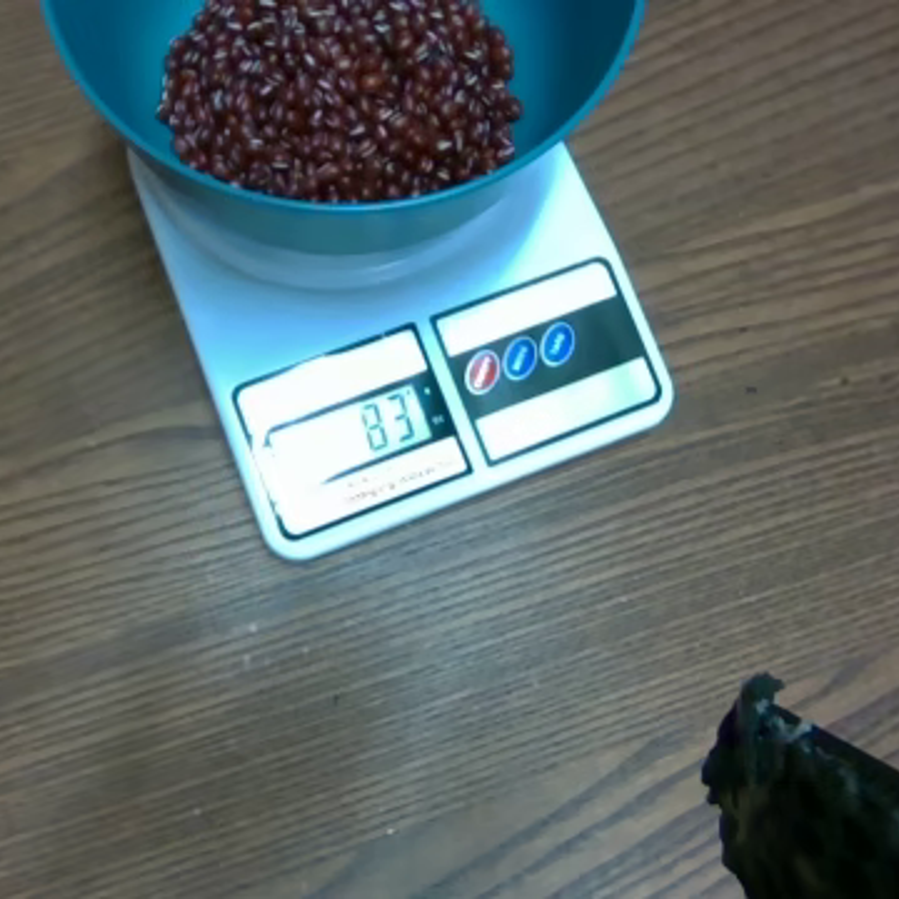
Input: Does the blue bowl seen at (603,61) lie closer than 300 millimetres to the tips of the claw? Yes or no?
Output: Yes
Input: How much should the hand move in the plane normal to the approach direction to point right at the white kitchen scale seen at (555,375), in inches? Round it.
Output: Right: 3 inches / down: 1 inch
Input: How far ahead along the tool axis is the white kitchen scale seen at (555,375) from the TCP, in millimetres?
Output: 195 millimetres
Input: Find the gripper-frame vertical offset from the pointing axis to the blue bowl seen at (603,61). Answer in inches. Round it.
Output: Up: 3 inches
